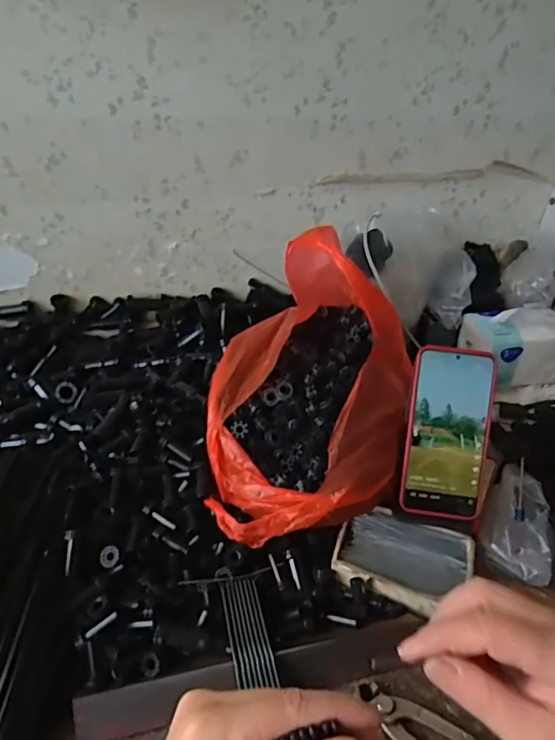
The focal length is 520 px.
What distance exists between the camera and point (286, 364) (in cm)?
56.5

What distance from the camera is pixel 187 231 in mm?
740

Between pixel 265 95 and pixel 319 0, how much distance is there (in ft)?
0.377

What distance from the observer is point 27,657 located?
0.400 metres

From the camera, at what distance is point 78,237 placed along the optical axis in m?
0.719

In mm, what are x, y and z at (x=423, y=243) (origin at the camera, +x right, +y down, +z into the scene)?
(206, -177, 731)

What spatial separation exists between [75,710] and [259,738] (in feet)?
0.868

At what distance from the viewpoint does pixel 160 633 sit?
1.400 feet

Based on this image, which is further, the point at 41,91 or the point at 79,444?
the point at 41,91

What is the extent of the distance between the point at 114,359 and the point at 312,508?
357 mm

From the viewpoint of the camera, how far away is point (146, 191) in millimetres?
697

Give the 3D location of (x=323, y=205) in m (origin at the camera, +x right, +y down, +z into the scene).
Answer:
(0.068, -0.236, 0.762)

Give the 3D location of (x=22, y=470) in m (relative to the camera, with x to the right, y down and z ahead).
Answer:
(-0.236, 0.094, 0.496)

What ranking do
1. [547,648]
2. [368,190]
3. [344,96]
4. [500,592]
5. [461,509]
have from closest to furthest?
[547,648]
[500,592]
[461,509]
[344,96]
[368,190]

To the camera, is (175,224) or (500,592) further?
(175,224)

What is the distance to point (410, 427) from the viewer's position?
0.506m

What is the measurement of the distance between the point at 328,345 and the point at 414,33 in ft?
1.351

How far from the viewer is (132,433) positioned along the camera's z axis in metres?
0.536

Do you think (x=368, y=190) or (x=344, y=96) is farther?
(x=368, y=190)

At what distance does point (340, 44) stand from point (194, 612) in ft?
2.151

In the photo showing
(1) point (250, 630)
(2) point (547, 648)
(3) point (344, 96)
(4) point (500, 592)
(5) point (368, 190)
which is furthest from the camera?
(5) point (368, 190)

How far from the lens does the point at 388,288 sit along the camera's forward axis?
727 mm

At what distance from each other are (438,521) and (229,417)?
234 mm
